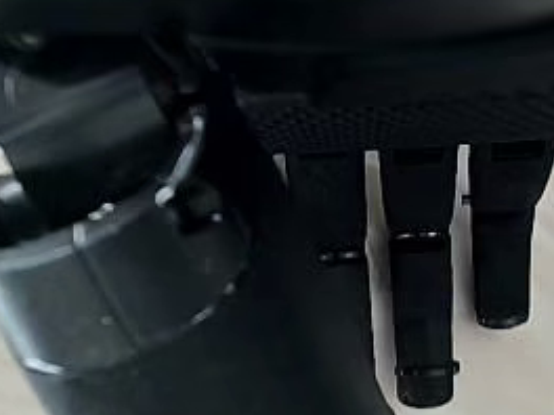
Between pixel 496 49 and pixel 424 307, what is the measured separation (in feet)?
0.368

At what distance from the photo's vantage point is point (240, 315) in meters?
0.056

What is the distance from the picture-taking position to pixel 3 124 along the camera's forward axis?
5.8cm

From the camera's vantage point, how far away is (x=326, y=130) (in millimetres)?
78

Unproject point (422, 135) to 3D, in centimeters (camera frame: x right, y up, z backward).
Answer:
(1.8, 0.9, -7.9)

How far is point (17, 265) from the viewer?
0.178 ft

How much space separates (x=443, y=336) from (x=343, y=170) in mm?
53

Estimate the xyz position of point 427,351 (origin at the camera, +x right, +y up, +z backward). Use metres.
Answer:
(0.040, -0.038, -0.161)

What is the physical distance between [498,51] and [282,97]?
2.1cm

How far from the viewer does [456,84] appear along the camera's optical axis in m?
0.062

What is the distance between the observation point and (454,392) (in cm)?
17.2

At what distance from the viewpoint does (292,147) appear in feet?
0.278

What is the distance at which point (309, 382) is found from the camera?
6.0 cm

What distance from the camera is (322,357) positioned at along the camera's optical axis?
0.199ft

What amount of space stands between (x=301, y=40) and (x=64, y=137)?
21 millimetres

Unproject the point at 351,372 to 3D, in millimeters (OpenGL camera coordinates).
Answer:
(8, -17, -64)

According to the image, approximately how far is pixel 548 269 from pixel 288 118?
143mm
